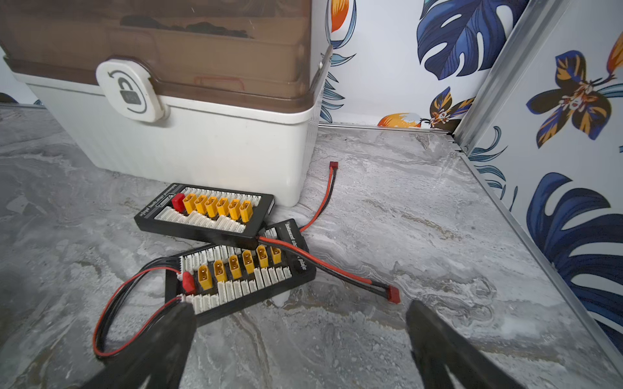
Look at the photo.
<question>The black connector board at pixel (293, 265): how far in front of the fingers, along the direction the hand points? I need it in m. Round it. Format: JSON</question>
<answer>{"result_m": 0.10}</answer>
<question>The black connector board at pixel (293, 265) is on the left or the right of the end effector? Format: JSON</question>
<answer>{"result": "left"}</answer>
